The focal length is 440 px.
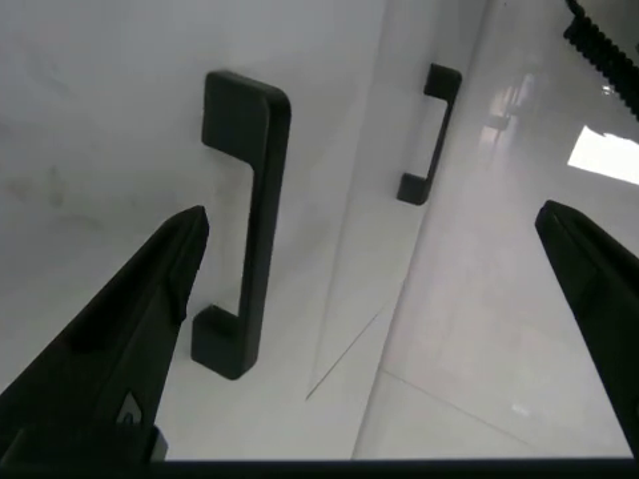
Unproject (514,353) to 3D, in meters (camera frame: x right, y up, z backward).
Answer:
(0.227, -0.133, -0.494)

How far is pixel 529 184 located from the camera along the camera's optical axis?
0.410 m

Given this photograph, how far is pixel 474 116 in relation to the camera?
1.337 ft

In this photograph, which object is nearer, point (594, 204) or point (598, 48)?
point (598, 48)

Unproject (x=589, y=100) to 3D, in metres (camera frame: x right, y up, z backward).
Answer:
(0.234, 0.121, -0.366)

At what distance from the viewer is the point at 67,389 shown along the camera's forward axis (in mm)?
73

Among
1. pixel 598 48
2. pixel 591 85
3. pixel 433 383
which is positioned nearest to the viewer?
pixel 598 48

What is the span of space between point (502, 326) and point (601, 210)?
0.544 ft

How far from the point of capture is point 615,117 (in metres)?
0.364

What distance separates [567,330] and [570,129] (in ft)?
0.703

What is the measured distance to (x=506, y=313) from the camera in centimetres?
47.3

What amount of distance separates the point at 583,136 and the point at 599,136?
0.043ft

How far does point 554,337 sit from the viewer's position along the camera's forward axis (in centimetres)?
46.0

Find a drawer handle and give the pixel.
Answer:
(264,228)

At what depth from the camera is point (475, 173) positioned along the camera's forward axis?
42.6 cm

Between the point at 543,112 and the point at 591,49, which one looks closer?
the point at 591,49

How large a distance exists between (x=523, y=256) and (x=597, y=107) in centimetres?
15.8

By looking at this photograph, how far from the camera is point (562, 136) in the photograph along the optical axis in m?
0.384
